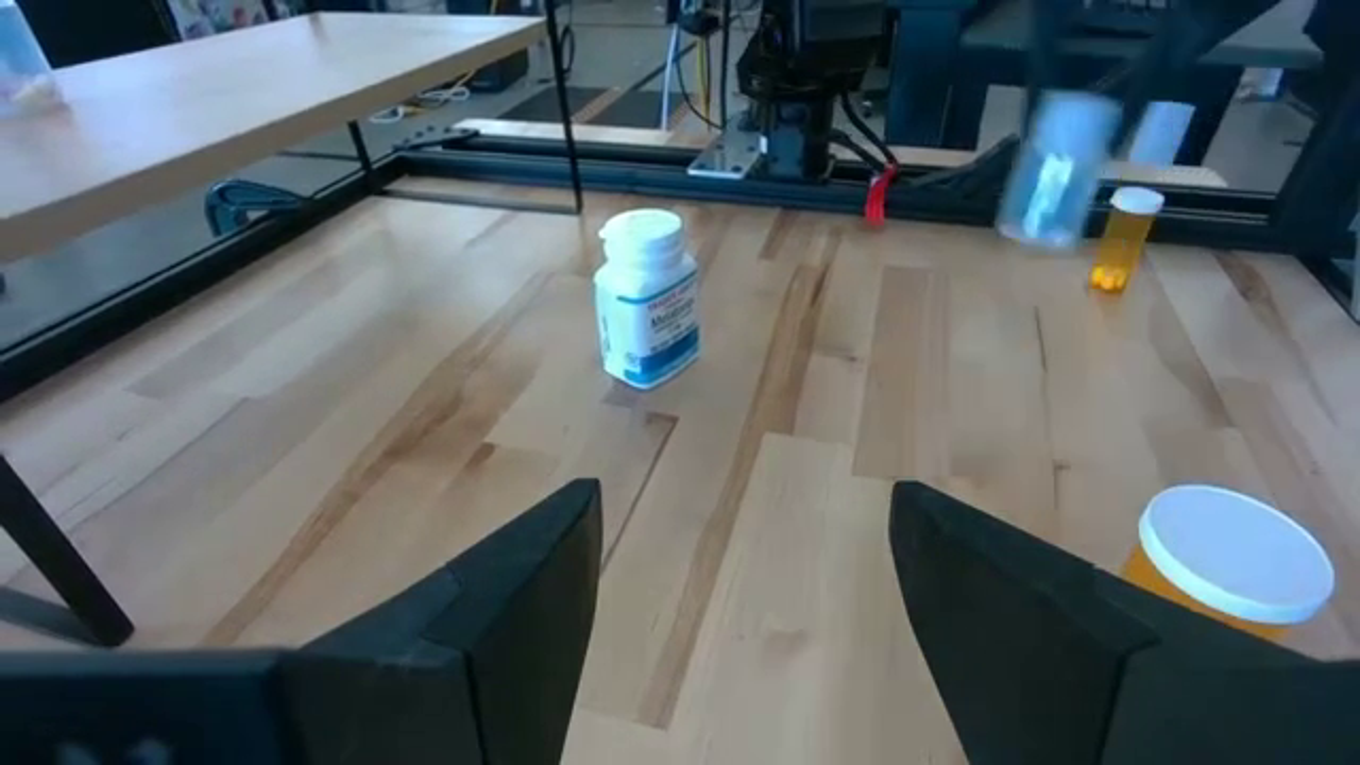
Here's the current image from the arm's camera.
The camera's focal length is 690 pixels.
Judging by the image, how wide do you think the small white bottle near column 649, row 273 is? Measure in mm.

52

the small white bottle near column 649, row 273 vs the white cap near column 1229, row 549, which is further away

small white bottle

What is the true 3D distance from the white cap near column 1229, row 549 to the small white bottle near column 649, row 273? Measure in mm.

244

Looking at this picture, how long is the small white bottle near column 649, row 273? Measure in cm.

9.1

